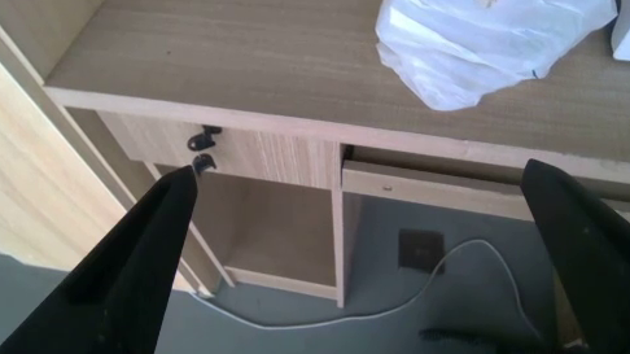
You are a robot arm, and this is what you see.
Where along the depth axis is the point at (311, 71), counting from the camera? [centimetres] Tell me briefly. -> In this image, the depth of the point at (311, 71) is roughly 44.3 centimetres.
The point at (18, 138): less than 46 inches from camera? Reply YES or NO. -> YES
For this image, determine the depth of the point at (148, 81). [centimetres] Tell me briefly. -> The camera is separated from the point at (148, 81) by 44.8 centimetres.
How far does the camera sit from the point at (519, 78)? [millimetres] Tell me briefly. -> The z-distance from the camera to the point at (519, 78) is 390 millimetres.
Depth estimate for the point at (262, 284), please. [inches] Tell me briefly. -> The camera sees the point at (262, 284) at a depth of 39.9 inches.
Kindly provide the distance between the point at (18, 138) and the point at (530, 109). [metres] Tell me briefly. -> Straight-line distance, the point at (18, 138) to the point at (530, 109): 0.588 metres.
